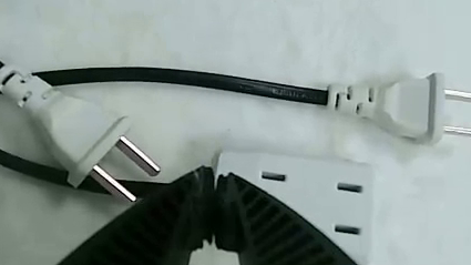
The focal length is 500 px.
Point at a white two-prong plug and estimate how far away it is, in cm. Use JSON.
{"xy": [406, 108], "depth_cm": 17.1}
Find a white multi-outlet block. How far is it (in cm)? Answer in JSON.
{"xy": [329, 191], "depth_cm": 14.7}
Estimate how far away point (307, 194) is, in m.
0.146
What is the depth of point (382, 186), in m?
0.173
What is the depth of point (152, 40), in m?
0.171
